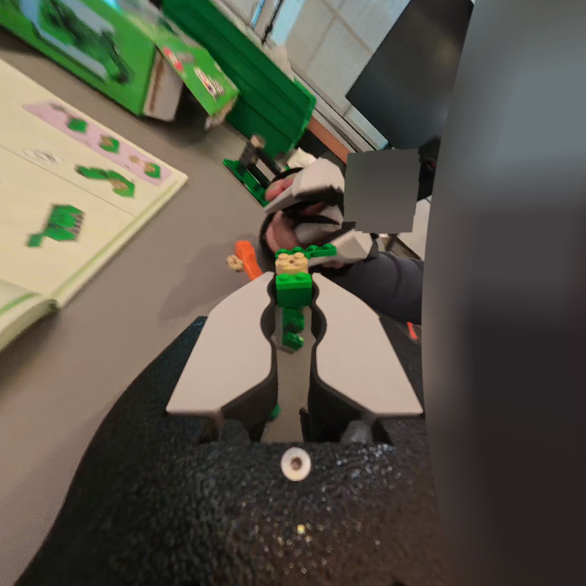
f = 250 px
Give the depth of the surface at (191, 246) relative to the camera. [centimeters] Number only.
21.8
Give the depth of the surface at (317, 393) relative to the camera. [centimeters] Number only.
7.3
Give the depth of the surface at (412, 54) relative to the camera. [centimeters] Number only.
201.8
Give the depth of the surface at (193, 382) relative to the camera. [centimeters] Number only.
7.0
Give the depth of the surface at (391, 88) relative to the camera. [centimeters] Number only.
215.8
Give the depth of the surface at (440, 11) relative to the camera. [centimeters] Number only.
186.3
